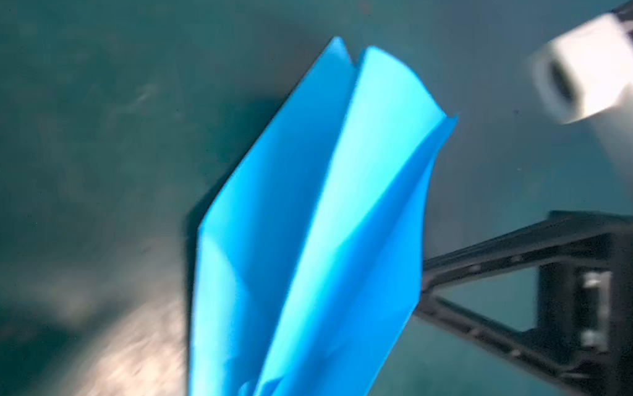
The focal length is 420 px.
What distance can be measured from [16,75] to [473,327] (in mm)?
196

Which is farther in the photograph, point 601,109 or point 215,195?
point 601,109

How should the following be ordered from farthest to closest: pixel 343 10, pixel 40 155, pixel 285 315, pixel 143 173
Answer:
pixel 343 10 > pixel 285 315 > pixel 143 173 > pixel 40 155

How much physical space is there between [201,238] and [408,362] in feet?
0.465

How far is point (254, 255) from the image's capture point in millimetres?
145

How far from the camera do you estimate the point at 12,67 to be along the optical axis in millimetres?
89

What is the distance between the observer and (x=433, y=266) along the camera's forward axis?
0.664ft

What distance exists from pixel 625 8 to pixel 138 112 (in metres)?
0.173

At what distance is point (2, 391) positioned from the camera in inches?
3.75

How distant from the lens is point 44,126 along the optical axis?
9.6cm

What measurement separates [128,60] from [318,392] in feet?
0.405

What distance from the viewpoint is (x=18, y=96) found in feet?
0.298

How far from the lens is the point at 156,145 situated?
119mm

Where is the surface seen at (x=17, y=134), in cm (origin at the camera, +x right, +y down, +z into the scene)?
(-7.6, -1.5, 9.2)

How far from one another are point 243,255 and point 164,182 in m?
0.037

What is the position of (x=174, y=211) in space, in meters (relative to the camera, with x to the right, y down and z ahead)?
(-0.045, 0.004, 0.125)

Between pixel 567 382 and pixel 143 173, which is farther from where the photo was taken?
pixel 567 382

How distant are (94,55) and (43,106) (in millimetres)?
19

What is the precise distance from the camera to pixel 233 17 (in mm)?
134

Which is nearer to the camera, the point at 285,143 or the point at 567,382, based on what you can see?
the point at 285,143

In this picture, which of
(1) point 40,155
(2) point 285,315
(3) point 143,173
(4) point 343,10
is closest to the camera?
(1) point 40,155

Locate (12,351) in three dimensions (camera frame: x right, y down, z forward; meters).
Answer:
(-0.079, 0.038, 0.096)

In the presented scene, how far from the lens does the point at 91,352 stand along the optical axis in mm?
111
